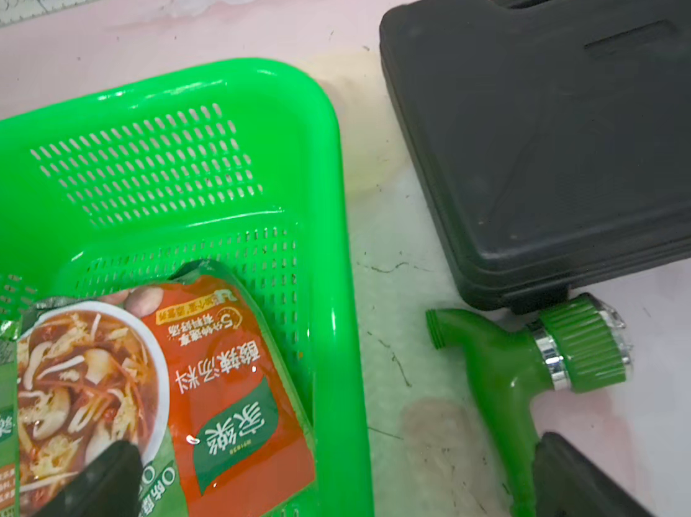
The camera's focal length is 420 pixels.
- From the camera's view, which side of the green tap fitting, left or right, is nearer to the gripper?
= left
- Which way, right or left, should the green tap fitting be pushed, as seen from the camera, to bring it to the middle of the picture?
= left
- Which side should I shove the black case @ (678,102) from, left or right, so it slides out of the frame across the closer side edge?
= left
